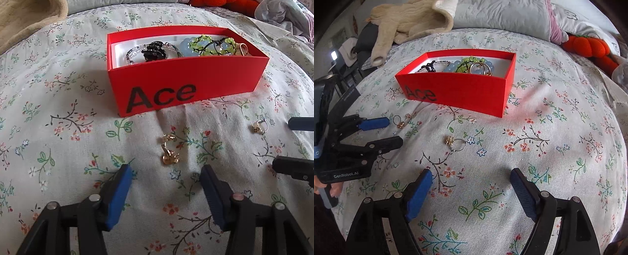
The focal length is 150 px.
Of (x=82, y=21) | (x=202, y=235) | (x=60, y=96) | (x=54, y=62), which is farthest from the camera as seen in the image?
(x=82, y=21)

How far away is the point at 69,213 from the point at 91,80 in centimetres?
16.3

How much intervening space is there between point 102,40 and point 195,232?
0.385 m

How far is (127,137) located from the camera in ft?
0.444

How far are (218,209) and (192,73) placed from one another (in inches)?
4.33

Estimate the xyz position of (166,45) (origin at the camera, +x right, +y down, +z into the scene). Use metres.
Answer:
(0.011, -0.098, 0.164)

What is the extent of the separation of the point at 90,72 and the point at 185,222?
0.683 ft

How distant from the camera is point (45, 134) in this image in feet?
0.412

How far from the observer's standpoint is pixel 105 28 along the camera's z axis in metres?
0.307

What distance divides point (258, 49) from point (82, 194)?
0.242 meters

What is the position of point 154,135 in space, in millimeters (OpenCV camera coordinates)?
(-3, 7, 138)

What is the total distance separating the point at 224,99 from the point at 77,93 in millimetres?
175

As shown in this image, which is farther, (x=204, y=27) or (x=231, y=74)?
(x=204, y=27)

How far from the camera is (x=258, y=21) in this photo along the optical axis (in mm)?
369

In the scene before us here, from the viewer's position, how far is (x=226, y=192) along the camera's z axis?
0.076 metres

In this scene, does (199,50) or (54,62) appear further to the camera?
(54,62)

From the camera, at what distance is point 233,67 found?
130mm

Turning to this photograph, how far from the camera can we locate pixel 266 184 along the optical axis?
0.099 m

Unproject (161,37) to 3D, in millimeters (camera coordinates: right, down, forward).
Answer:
(4, -115, 170)

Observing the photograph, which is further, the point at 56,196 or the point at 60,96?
the point at 60,96

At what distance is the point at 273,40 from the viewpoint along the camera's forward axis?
0.344 meters

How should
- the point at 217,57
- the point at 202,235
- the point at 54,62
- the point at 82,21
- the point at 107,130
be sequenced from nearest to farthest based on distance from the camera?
the point at 202,235 < the point at 217,57 < the point at 107,130 < the point at 54,62 < the point at 82,21

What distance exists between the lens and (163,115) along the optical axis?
0.151 m
